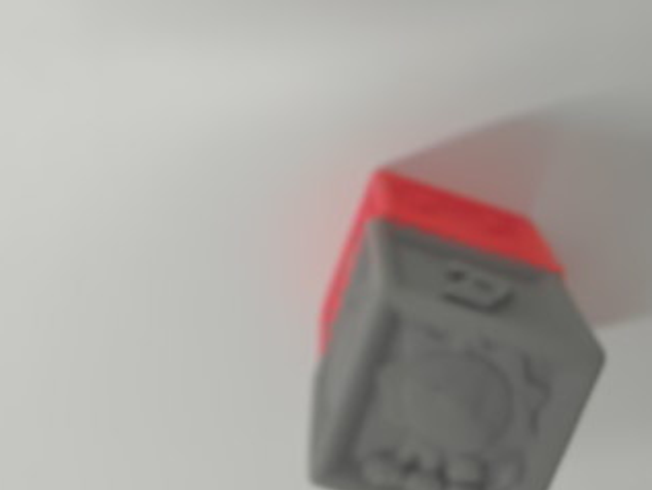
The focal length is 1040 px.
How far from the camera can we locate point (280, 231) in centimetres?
34.1

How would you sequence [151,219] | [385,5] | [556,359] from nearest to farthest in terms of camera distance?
[556,359], [385,5], [151,219]

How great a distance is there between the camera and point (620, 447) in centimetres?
36.4

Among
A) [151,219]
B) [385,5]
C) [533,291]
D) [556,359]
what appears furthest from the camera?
[151,219]

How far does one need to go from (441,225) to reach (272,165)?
64 mm

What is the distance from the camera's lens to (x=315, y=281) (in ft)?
1.136

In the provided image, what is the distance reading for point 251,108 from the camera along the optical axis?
32.9 centimetres

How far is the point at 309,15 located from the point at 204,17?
0.032 metres

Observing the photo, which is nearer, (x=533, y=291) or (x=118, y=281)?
(x=533, y=291)

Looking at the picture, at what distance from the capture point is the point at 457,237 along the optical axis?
0.294 meters

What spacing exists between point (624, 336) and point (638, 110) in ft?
0.251

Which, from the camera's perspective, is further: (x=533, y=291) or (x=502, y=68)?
(x=502, y=68)

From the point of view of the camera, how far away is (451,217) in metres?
0.311

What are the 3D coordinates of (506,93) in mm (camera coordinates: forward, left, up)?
(327, -57, 47)

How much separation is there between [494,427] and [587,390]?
23 mm

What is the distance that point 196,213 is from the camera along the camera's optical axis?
0.339 metres

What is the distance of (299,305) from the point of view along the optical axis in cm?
34.9

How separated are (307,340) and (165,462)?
68 mm

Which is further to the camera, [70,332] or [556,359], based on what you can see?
[70,332]

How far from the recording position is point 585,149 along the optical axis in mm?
332

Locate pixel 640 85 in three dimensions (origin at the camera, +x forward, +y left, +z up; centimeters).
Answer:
(32.6, -9.8, 5.0)

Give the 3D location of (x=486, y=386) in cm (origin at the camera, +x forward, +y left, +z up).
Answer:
(24.3, -3.7, -3.3)

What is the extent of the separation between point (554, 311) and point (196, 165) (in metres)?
0.131
